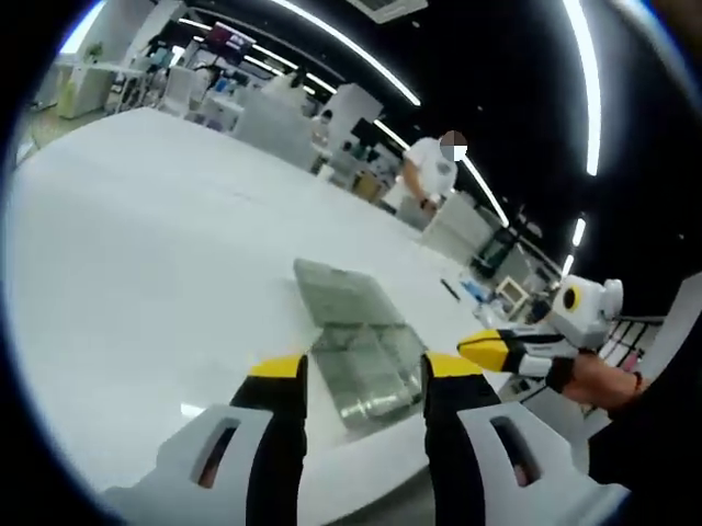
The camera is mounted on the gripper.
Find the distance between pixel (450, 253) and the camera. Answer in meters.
The depth is 1.501 meters.
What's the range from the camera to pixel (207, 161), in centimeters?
Looks like 49.9 centimeters.
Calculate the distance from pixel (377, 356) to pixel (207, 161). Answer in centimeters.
Straight line: 62.6 centimeters.
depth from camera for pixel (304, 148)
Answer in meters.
Somewhere near 1.197 meters.
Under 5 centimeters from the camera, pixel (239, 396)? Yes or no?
No
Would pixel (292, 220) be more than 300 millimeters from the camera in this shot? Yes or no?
Yes
